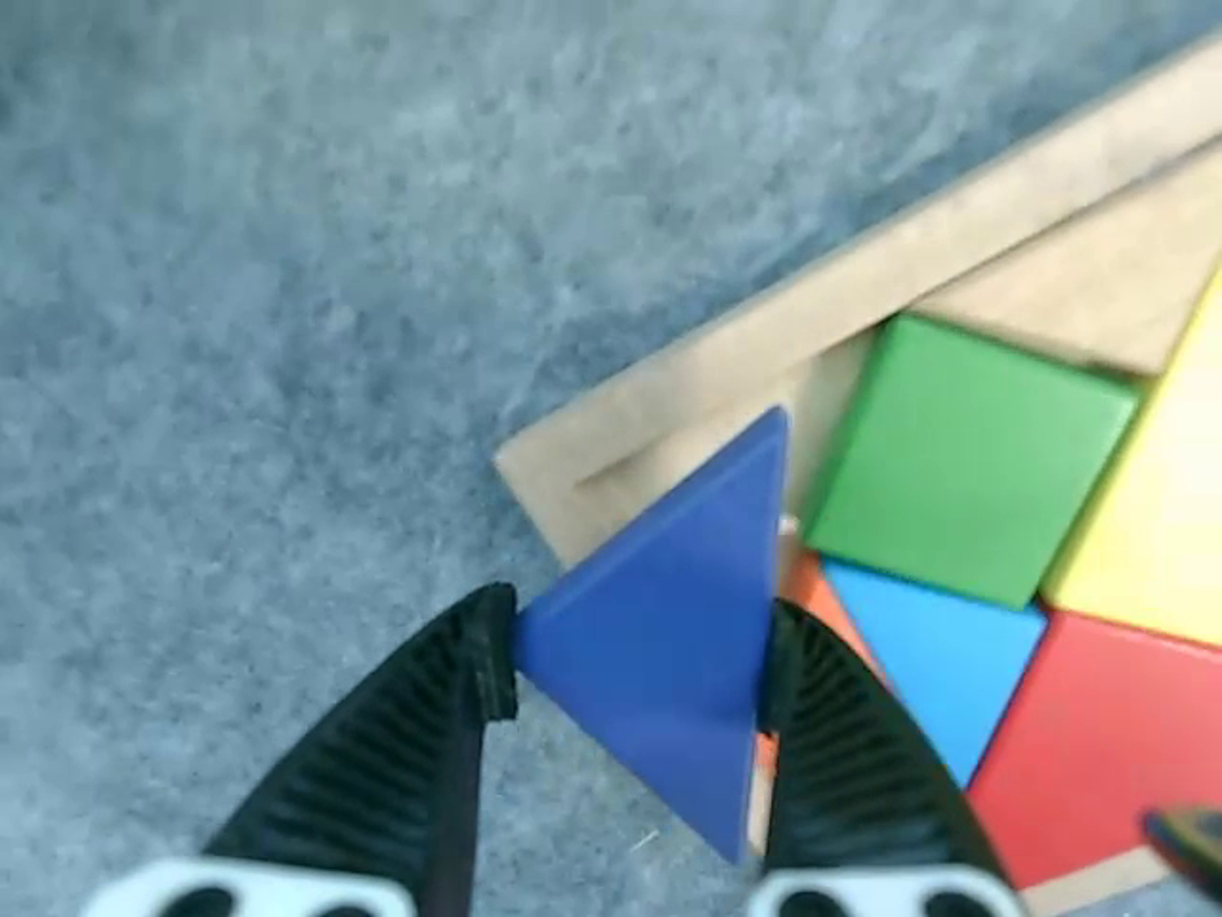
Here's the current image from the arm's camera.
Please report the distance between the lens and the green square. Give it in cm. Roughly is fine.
12 centimeters
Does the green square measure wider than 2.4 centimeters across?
Yes
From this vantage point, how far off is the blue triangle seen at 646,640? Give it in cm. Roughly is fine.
11 centimeters
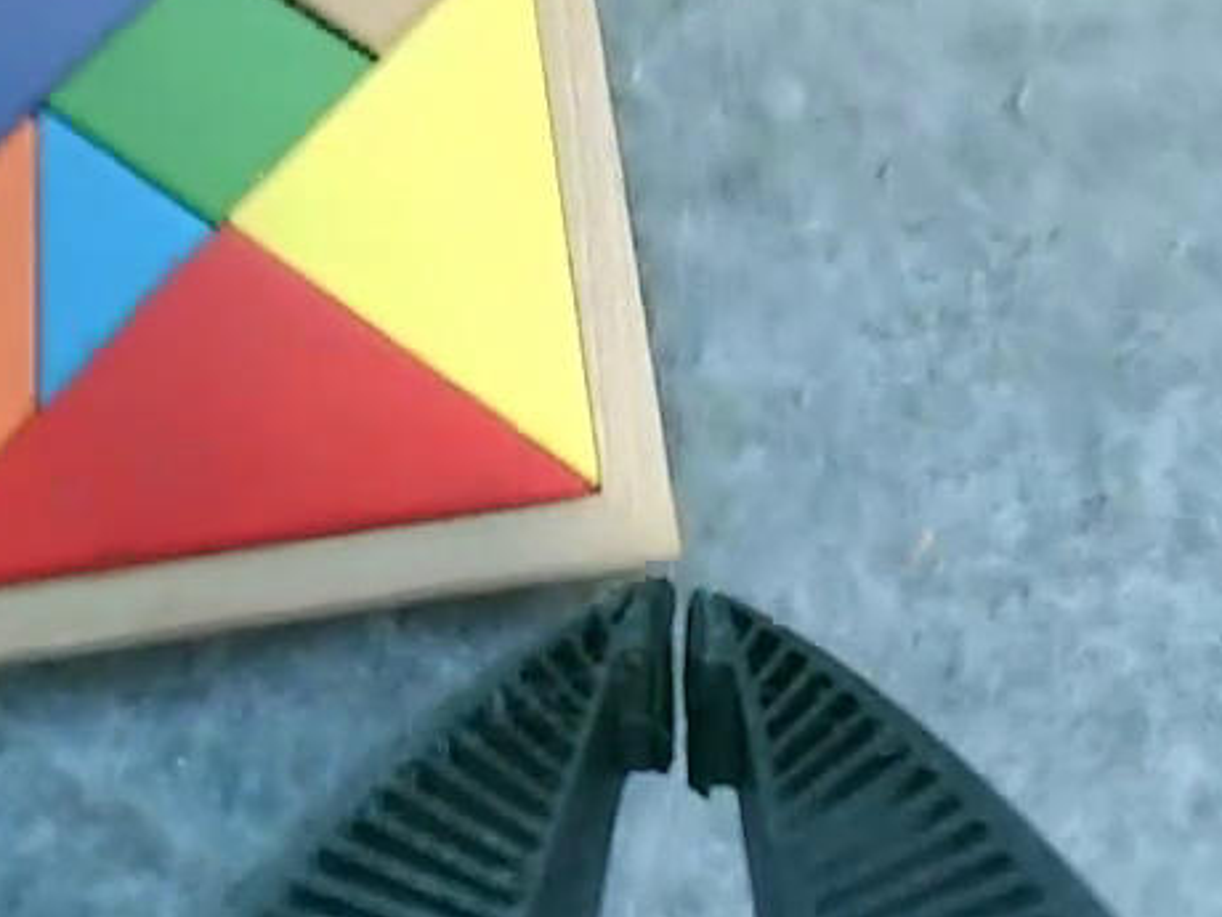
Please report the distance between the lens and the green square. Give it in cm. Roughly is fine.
18 centimeters
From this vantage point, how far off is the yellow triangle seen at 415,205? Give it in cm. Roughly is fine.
18 centimeters
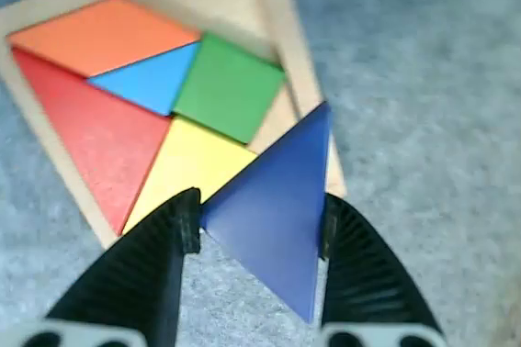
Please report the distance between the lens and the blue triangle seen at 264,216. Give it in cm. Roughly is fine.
11 centimeters
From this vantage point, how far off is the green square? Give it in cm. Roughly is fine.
17 centimeters
